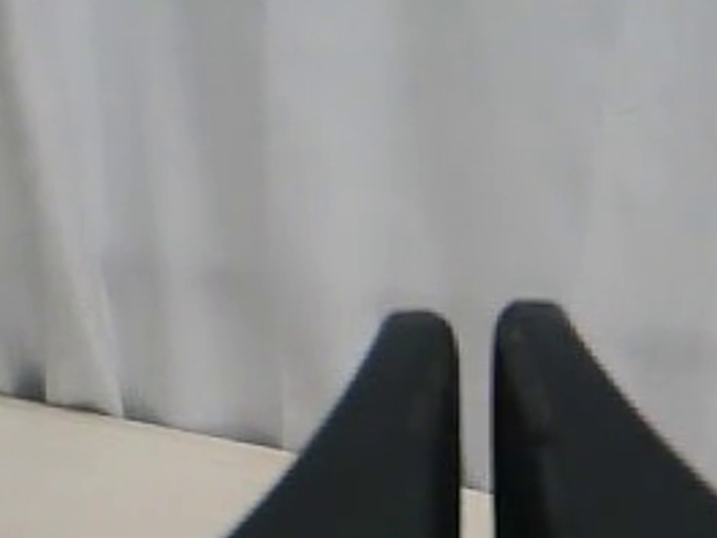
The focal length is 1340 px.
direct distance the surface at [264, 33]–the surface at [270, 17] = 11mm.
nearer to lens (the surface at [362, 479] / the surface at [264, 33]) = The surface at [362, 479].
the surface at [215, 25] z-depth = 775mm.
the surface at [446, 47] observed depth = 720mm.
line length the surface at [210, 33] to the surface at [446, 47] = 149mm.
the surface at [210, 33] distance from lens = 779mm.
camera range to the surface at [270, 17] = 758mm.
